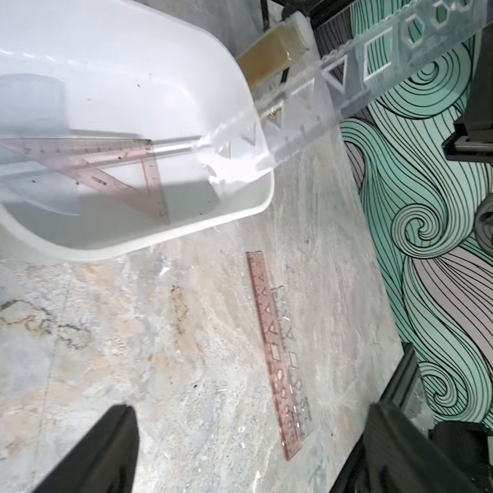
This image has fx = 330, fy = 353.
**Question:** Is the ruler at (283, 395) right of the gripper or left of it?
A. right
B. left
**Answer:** A

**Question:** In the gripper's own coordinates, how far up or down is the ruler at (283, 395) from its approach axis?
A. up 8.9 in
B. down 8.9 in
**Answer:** B

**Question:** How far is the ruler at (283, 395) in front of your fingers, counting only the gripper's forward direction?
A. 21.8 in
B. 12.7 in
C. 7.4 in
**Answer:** C

